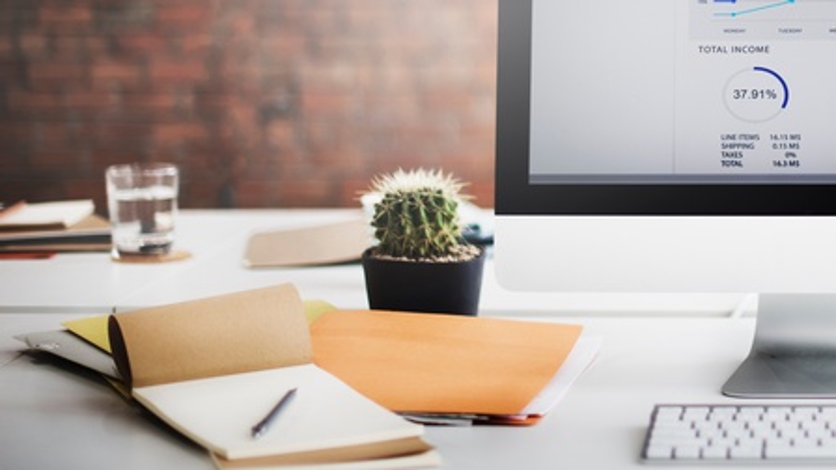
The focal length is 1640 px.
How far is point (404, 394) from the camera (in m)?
1.118
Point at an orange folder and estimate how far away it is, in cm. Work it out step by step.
Location: (443, 360)
Edges: (314, 351), (558, 368)
Apparent span = sqrt((558 - 314)**2 + (368 - 351)**2) = 245 px
Real span ~ 17.8 cm
Depth = focal length * real span / apparent span = 1640 * 17.8 / 245 = 119.2 cm
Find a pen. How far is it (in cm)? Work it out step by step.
Location: (273, 414)
Edges: (252, 437), (295, 388)
Apparent span = sqrt((295 - 252)**2 + (437 - 388)**2) = 65 px
Real span ~ 4.0 cm
Depth = focal length * real span / apparent span = 1640 * 4.0 / 65 = 100.9 cm
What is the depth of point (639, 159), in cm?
117.5
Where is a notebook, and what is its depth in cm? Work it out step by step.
Location: (250, 379)
Edges: (109, 323), (426, 450)
Apparent span = sqrt((426 - 109)**2 + (450 - 323)**2) = 341 px
Real span ~ 23.2 cm
Depth = focal length * real span / apparent span = 1640 * 23.2 / 341 = 111.6 cm
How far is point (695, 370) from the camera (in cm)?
122.0
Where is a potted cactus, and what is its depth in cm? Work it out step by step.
Location: (420, 247)
Edges: (402, 170), (435, 312)
Apparent span = sqrt((435 - 402)**2 + (312 - 170)**2) = 146 px
Real span ~ 11.9 cm
Depth = focal length * real span / apparent span = 1640 * 11.9 / 146 = 133.7 cm
